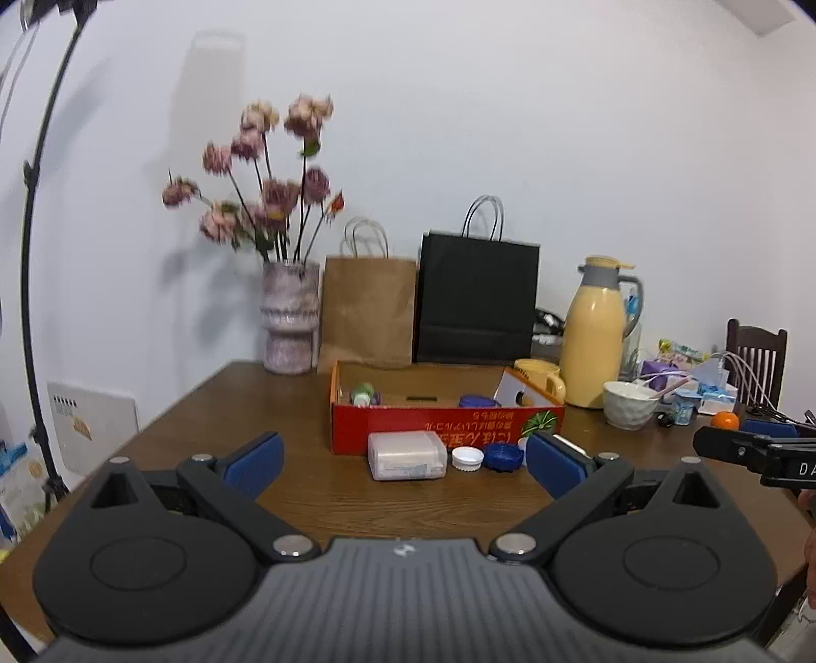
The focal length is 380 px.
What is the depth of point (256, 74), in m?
0.75
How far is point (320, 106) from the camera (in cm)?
52.1
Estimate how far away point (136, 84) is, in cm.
70.5
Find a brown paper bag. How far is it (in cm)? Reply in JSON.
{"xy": [366, 321], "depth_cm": 82.2}
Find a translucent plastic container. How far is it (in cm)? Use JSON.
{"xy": [417, 454], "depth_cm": 41.7}
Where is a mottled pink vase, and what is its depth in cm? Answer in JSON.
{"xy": [290, 309], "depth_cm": 75.2}
